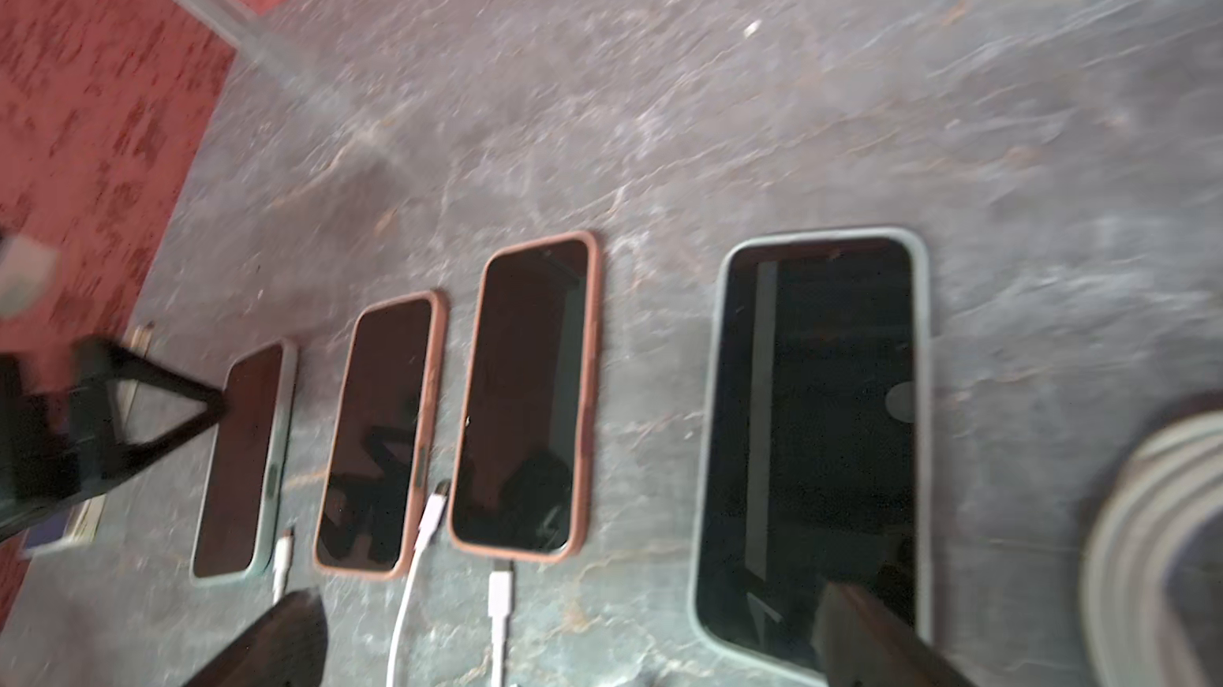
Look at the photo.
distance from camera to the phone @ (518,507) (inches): 9.8
